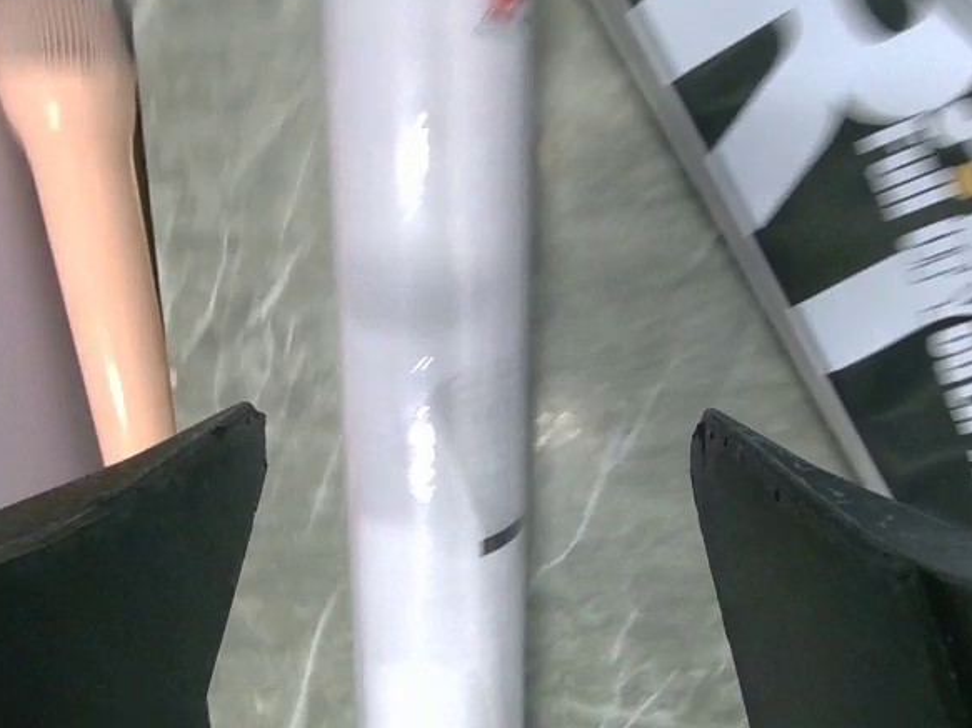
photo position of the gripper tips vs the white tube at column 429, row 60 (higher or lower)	Lower
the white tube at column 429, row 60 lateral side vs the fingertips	Left
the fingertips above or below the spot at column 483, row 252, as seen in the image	Below
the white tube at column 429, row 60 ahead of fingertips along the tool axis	0.109m
